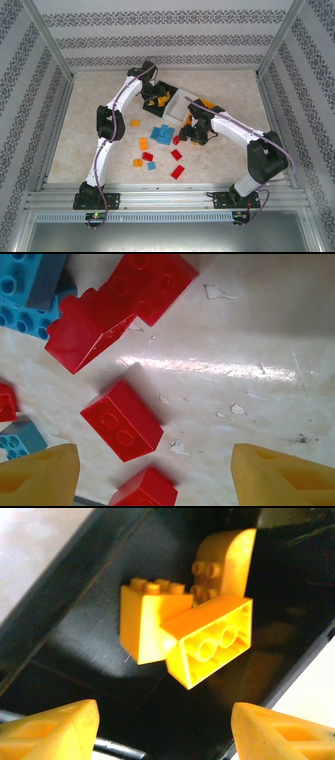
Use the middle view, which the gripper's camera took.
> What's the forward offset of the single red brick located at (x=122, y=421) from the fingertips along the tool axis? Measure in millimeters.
59 millimetres.
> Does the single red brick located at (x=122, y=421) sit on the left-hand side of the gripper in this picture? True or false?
true
